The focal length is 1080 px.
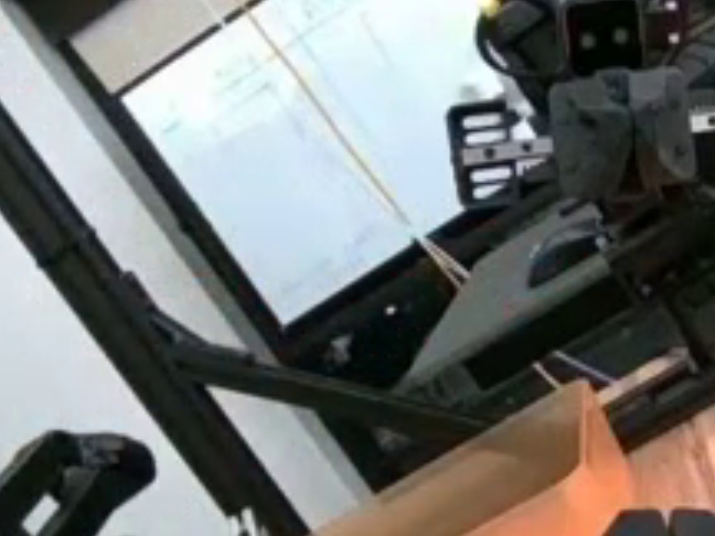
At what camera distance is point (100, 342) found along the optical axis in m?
0.82

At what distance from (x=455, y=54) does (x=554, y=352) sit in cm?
273.1

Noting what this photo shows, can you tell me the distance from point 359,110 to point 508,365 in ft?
9.05

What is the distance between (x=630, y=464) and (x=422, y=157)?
124.23 inches

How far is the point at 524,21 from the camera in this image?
645mm

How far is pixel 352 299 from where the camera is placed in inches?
155.61

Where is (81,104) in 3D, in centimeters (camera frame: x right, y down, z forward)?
(-91.3, -55.0, 402.9)

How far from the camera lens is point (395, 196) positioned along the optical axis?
3871 millimetres

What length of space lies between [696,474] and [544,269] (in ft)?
1.96

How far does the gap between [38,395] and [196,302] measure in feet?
2.73

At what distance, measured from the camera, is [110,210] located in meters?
3.90

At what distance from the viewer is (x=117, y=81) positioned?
4032 millimetres

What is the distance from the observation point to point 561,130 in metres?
0.56

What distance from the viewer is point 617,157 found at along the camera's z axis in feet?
1.79

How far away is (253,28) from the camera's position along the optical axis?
3908 mm

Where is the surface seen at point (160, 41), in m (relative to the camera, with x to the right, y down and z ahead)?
(-0.640, -0.765, 3.980)

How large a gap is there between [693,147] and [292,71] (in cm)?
340.6

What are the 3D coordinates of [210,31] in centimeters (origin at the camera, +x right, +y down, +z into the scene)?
(-47.1, -79.9, 394.2)
